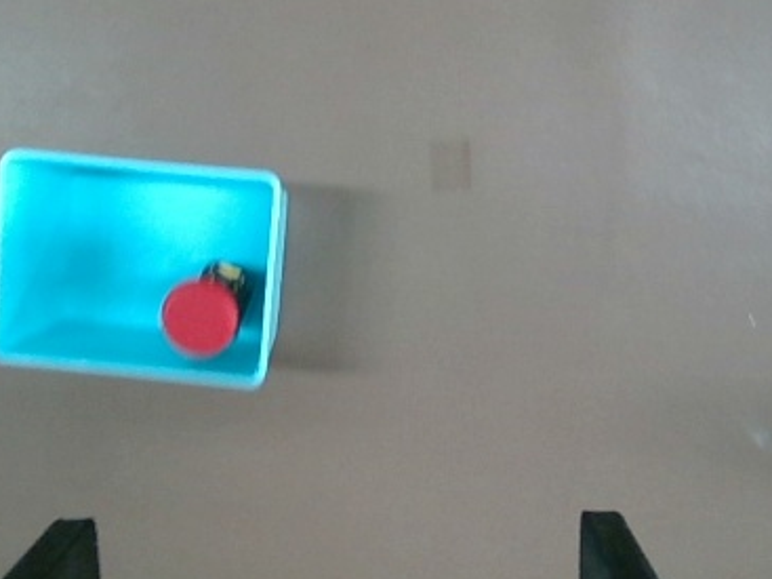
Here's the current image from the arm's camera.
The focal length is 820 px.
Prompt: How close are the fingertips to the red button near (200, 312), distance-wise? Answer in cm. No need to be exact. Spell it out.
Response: Twenty-six centimetres.

